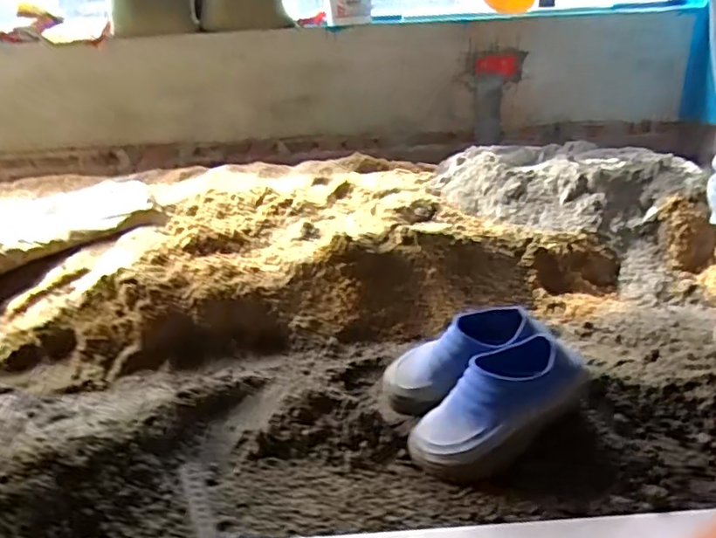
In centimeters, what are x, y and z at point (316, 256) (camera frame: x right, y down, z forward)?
(-9.4, -2.9, 128.9)

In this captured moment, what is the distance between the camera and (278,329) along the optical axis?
1235 mm

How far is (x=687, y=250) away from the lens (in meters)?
1.452

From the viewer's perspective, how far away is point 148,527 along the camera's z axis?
0.723 meters

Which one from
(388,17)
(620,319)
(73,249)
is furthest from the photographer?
(388,17)

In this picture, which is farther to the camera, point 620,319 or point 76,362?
point 620,319

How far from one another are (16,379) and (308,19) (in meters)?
1.758

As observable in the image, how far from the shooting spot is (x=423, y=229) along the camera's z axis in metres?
1.355

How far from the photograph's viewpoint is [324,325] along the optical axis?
48.69 inches

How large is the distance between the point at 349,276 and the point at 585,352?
1.697 ft

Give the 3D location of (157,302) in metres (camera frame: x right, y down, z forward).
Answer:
(-0.418, 0.070, 1.181)

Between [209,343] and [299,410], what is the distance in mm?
401

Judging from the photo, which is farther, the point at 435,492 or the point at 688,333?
the point at 688,333

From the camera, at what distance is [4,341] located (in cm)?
125.5

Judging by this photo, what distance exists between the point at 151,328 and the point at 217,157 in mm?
1369

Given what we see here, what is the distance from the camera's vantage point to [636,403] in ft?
2.896

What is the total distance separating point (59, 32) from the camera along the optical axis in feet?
7.383

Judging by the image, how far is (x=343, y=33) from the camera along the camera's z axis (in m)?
2.311

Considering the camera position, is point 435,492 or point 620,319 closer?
point 435,492

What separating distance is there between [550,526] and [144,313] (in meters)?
0.858

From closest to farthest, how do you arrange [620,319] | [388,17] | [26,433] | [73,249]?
[26,433]
[620,319]
[73,249]
[388,17]

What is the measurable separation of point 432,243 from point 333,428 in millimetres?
612

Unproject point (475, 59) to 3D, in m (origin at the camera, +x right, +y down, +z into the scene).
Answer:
(0.484, -0.862, 2.333)
